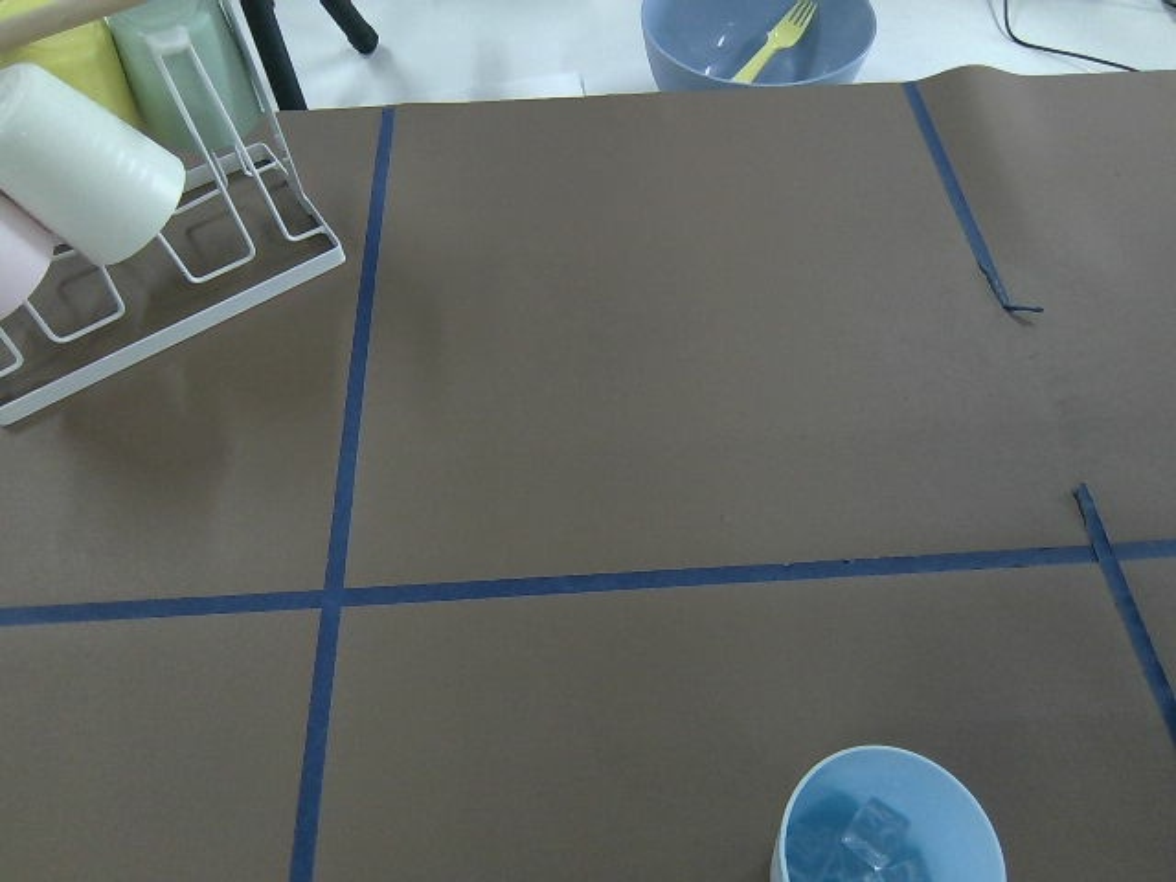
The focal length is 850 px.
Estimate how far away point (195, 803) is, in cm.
38.7
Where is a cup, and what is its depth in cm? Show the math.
Pixel: (79, 169)
Endpoints: (35, 216), (107, 111)
Size in the image = √((107 - 35)² + (216 - 111)²) = 127 px
Actual size ≈ 6.5 cm
Distance = focal length × actual size / size in the image = 850 × 6.5 / 127 = 43.5 cm
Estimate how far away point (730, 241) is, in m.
0.566
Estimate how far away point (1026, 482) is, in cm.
46.7
